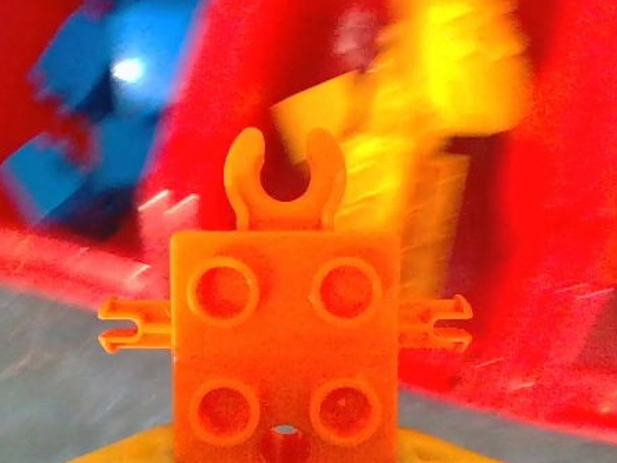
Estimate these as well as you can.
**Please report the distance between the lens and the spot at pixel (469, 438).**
Roughly 21.6 cm.

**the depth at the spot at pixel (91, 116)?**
Roughly 25.4 cm.

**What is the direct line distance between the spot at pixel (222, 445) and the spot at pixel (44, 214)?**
Roughly 16.8 cm.

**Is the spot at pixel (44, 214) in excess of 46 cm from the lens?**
No.

